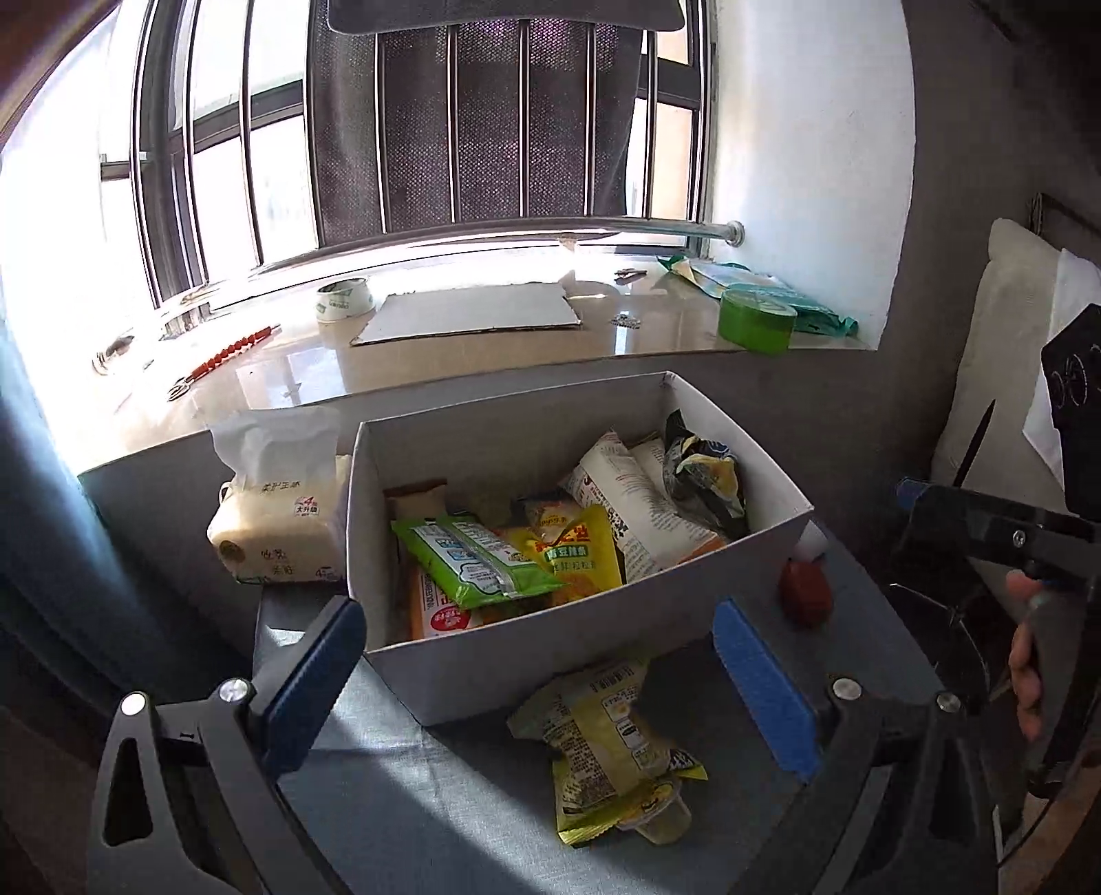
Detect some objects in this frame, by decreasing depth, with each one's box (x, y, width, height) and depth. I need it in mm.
- white cardboard sheet: [352, 283, 229, 62], 526 mm
- green tape roll: [718, 288, 79, 66], 429 mm
- white snack bag: [630, 436, 39, 63], 388 mm
- white cardboard box: [347, 372, 465, 354], 376 mm
- yellow snack packet: [508, 504, 115, 102], 300 mm
- dark red object: [779, 560, 54, 69], 295 mm
- tissue pack: [207, 408, 143, 175], 292 mm
- white snack bag: [562, 431, 165, 152], 289 mm
- black snack bag: [663, 410, 86, 130], 278 mm
- green snack packet: [392, 516, 170, 94], 261 mm
- yellow snack packet: [508, 659, 199, 186], 186 mm

